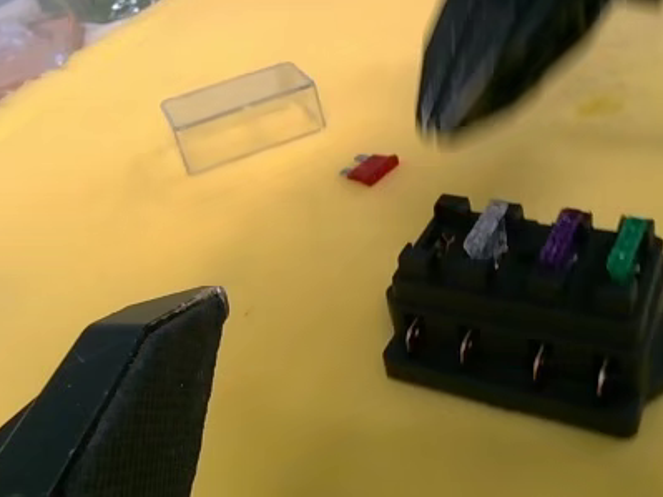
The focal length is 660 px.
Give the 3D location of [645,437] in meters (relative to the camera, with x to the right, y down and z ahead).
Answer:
(0.069, 0.042, 0.138)

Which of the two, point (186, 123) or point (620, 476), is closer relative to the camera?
point (620, 476)

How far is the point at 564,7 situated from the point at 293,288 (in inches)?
4.59

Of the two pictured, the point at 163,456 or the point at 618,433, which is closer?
the point at 163,456

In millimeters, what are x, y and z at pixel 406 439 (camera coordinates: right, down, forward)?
(18, 46, 156)

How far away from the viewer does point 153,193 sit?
0.292 metres

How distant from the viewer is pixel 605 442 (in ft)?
0.461

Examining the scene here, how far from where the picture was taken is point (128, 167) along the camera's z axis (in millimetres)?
316

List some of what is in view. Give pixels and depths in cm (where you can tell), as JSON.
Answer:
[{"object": "green fuse", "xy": [625, 246], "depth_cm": 13.9}, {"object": "red fuse", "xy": [373, 168], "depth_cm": 25.9}, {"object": "clear cover", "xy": [245, 115]}]

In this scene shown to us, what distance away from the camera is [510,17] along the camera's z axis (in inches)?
5.69

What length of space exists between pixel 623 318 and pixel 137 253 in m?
0.181

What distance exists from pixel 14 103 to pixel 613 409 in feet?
1.303

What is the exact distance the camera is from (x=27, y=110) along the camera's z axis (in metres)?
0.411

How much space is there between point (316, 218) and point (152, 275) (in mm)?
62

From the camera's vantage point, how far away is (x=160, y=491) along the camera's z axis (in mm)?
77

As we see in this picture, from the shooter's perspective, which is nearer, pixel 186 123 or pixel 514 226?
pixel 514 226

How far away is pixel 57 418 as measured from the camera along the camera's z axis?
0.066m

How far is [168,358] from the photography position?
0.081m
